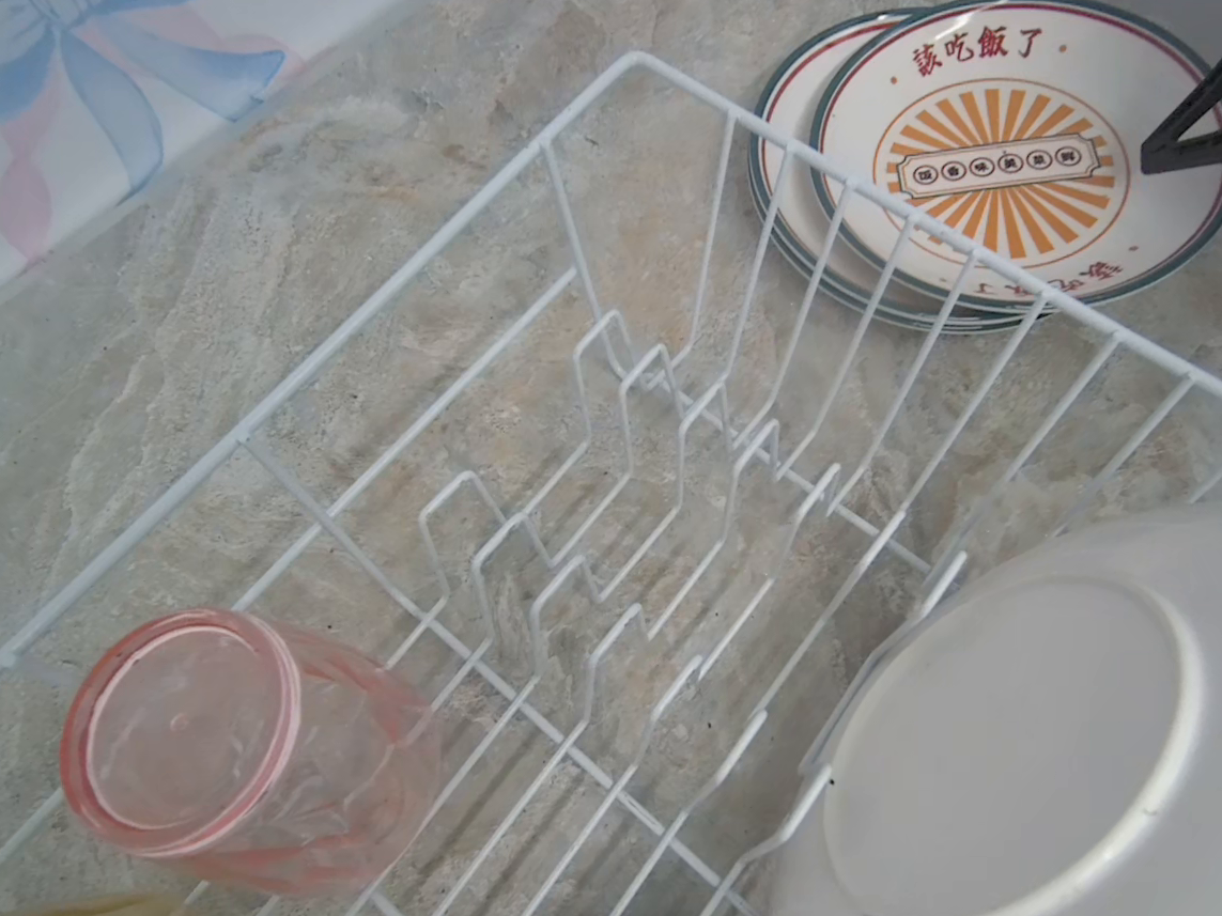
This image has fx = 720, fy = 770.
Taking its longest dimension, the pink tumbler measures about 12cm.
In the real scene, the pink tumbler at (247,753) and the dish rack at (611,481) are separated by 19cm, point to point.
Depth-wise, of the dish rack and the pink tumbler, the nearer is the pink tumbler.
